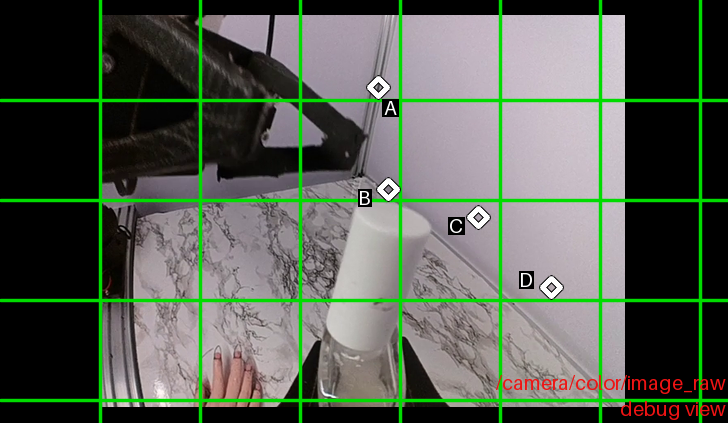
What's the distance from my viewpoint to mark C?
Approximately 24.8 in.

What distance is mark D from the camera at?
Approximately 19.1 in.

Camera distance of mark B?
Approximately 34.9 in.

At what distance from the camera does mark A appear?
Approximately 32.6 in.

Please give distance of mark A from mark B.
Approximately 13.0 in.

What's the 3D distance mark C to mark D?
Approximately 9.5 in.

